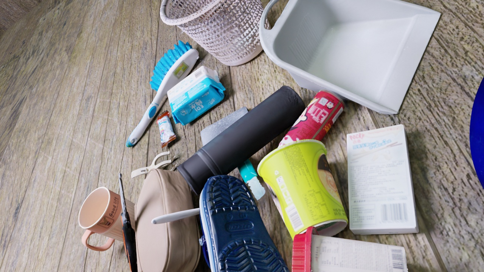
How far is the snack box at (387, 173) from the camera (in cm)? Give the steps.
Edge pixels: (371, 129), (385, 234)
Real span parallel to the image plane ≈ 15.1 cm
Apparent span = √((385 - 371)² + (234 - 129)²) = 106 px
Focal length ≈ 350 px
Depth = focal length × real span / apparent span = 350 × 15.1 / 106 = 49.9 cm
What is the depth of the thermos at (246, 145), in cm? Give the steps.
Edge pixels: (186, 182), (299, 95)
Real span parallel to the image plane ≈ 25.4 cm
Apparent span = √((299 - 186)² + (182 - 95)²) = 143 px
Depth = focal length × real span / apparent span = 350 × 25.4 / 143 = 62.2 cm
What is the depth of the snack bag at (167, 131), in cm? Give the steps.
Edge pixels: (163, 112), (169, 143)
Real span parallel to the image plane ≈ 7.5 cm
Apparent span = √((169 - 163)² + (143 - 112)²) = 32 px
Depth = focal length × real span / apparent span = 350 × 7.5 / 32 = 82.0 cm
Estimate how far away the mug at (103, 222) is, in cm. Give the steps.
Edge pixels: (103, 186), (103, 251)
Real span parallel to the image plane ≈ 12.9 cm
Apparent span = 251 - 186 = 65 px
Depth = focal length × real span / apparent span = 350 × 12.9 / 65 = 69.5 cm
